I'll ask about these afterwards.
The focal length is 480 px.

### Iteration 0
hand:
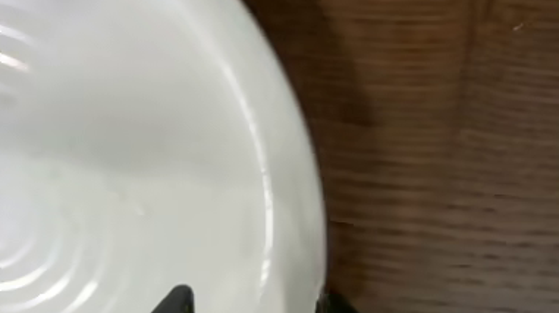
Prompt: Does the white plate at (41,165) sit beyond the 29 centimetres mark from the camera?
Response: no


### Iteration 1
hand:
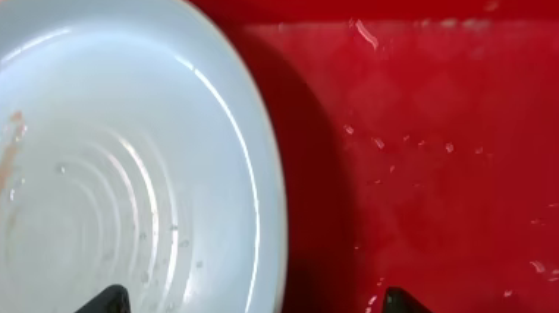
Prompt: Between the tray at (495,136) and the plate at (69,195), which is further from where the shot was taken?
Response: the plate

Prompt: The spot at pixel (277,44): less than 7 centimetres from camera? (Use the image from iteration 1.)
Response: no

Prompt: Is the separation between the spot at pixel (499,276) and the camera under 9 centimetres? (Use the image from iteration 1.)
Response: no

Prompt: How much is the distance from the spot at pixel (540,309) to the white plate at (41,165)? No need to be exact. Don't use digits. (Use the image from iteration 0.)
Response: fourteen centimetres

